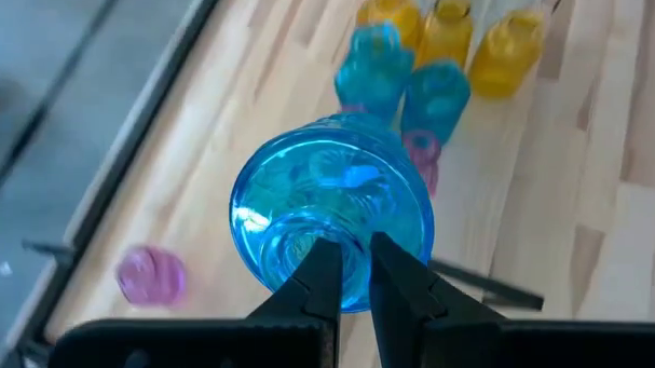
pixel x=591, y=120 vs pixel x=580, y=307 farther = pixel x=591, y=120
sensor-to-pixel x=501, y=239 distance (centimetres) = 41.9
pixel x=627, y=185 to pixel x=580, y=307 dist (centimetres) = 16.4
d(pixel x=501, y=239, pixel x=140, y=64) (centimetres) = 183.8
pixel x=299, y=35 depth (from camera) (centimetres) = 55.3
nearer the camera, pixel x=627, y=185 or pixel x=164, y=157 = pixel x=627, y=185
